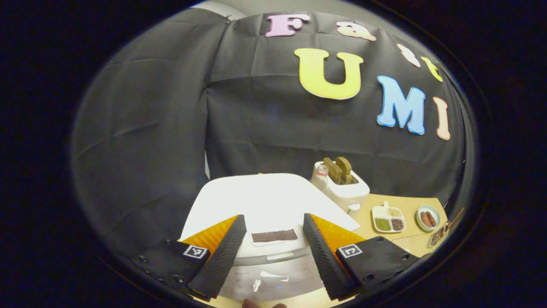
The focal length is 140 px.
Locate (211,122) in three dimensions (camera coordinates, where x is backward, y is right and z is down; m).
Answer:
(-0.771, -0.392, -0.245)

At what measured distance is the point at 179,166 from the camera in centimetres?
60.8

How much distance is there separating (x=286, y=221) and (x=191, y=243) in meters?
0.119

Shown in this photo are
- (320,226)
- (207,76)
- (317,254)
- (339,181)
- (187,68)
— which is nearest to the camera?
(317,254)

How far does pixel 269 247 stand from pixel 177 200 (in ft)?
2.420

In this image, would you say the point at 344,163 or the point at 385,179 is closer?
the point at 344,163

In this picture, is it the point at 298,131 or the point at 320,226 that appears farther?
the point at 298,131

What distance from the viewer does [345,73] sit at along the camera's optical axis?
0.490 metres

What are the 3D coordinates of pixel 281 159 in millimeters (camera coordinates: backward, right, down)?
(-727, 42, 17)

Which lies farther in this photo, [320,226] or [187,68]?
[187,68]

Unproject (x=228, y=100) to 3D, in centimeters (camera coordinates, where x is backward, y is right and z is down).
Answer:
(-69.4, -26.0, -36.4)

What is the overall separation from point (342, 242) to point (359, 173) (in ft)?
2.287

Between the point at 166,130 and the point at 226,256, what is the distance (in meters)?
0.696

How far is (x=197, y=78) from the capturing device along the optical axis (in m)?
0.593

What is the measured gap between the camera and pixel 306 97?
1.925ft

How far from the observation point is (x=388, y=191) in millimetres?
599

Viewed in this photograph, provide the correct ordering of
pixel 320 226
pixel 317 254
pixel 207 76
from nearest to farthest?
pixel 317 254 < pixel 320 226 < pixel 207 76

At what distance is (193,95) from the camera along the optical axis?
0.613 metres

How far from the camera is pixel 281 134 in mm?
683

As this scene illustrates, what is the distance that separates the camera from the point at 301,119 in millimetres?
631

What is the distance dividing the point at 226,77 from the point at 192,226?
2.762 feet

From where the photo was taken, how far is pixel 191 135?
0.662 m

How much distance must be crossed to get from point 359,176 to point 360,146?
18.4 cm
